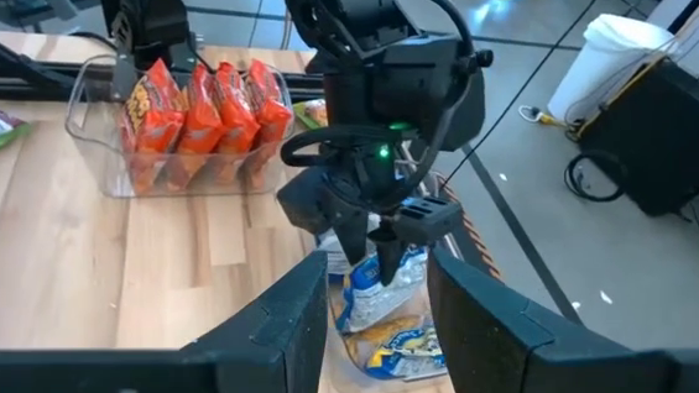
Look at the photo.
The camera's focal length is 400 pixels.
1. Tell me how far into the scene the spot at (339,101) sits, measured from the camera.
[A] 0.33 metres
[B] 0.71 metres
[A] 0.33 metres
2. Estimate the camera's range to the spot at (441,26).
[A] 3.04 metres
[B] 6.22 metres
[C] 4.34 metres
[A] 3.04 metres
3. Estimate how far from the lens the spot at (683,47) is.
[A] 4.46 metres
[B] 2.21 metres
[B] 2.21 metres
